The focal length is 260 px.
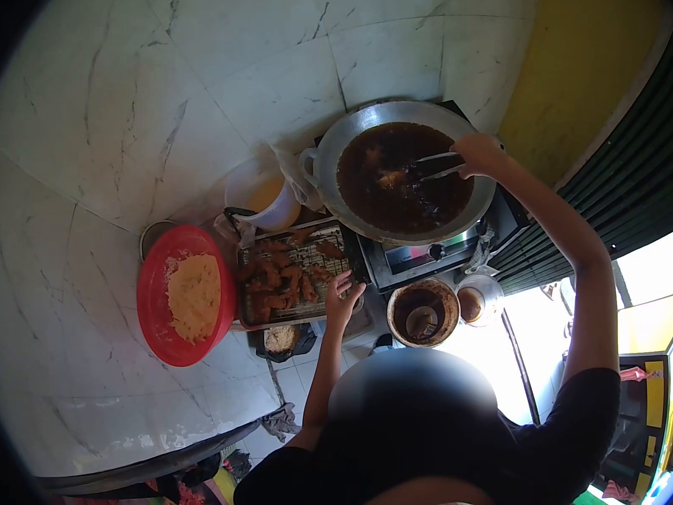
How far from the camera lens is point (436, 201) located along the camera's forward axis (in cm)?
55.9

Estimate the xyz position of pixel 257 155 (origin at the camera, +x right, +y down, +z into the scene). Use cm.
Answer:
(-24.1, -28.8, 71.8)

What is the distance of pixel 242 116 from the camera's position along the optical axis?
0.572 meters

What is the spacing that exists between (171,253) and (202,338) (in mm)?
320

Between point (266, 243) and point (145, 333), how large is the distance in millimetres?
545

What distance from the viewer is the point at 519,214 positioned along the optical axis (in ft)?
1.608

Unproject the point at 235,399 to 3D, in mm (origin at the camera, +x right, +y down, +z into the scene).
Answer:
(-497, 699, 1023)

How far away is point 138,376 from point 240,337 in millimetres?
744

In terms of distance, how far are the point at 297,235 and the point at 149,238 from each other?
2.006 feet

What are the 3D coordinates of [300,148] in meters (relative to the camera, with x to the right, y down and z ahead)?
(-0.113, -0.313, 0.737)

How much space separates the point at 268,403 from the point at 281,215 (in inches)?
42.63

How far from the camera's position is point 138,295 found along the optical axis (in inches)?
28.32

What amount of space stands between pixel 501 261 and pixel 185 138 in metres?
1.300

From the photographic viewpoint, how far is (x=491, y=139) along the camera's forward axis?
33.2 centimetres

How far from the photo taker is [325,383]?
435mm

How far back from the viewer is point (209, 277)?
2.792 feet

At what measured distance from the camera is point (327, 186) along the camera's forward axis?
59.1 centimetres

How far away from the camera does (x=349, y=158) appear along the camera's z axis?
2.104 feet
